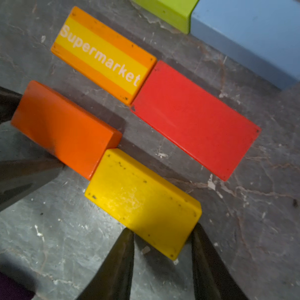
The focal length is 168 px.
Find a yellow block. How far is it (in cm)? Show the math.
Pixel: (143, 199)
Edges: (95, 171), (190, 233)
Size in the image = sqrt((190 - 95)**2 + (233 - 171)**2) = 113 px
Actual size ~ 6.0 cm
Depth = focal length * actual size / size in the image = 168 * 6.0 / 113 = 8.9 cm
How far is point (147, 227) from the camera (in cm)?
9.0
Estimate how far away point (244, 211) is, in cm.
9.3
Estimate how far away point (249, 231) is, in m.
0.093
